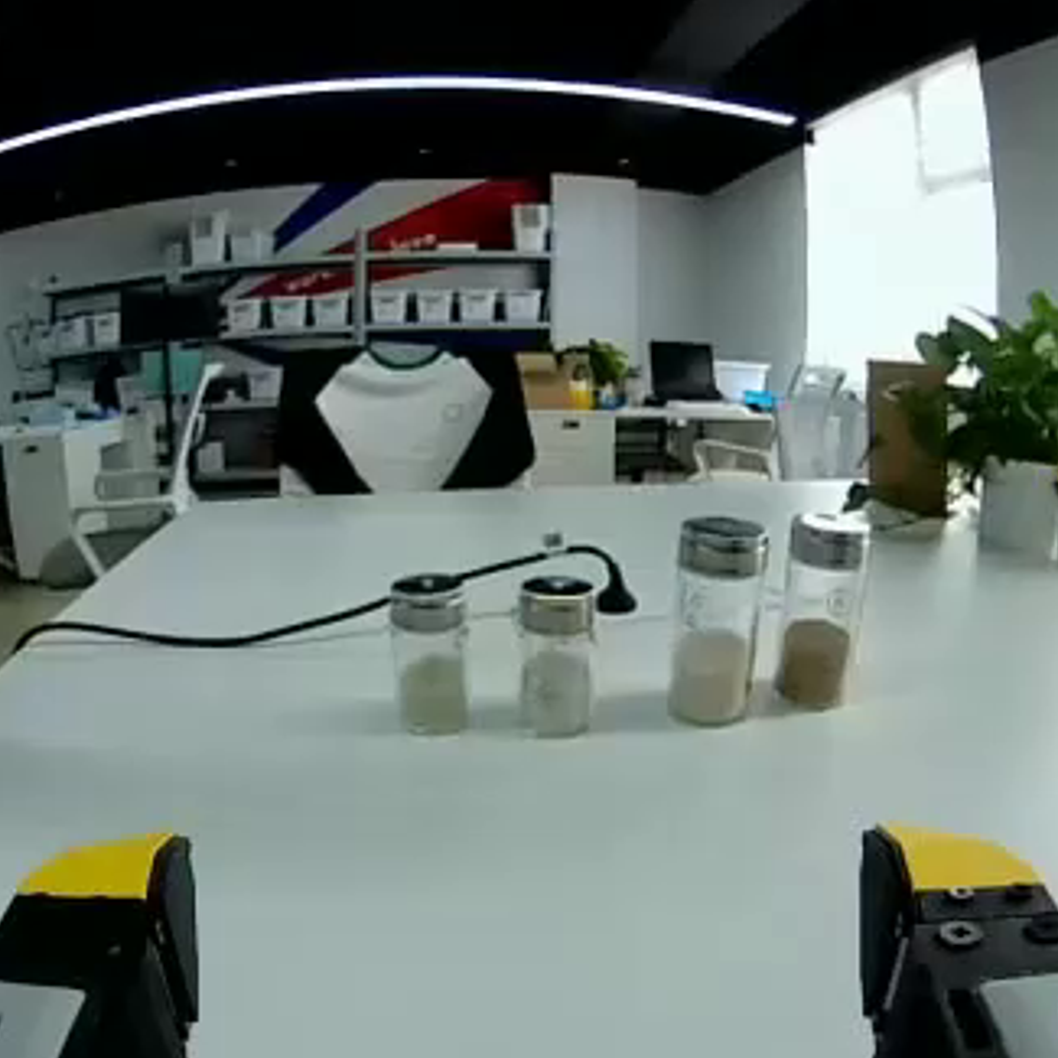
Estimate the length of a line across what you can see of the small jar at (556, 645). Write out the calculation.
Actual size ~ 9.5 cm
Edge pixels: (556, 577), (556, 734)
Size in the image = 734 - 577 = 157 px
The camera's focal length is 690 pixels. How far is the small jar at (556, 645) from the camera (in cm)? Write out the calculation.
Distance from the camera = focal length * actual size / size in the image = 690 * 9.5 / 157 = 41.8 cm
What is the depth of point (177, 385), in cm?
355.7
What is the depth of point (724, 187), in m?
4.89
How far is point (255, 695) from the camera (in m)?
0.44
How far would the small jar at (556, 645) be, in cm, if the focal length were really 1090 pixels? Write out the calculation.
Distance from the camera = focal length * actual size / size in the image = 1090 * 9.5 / 157 = 66.0 cm
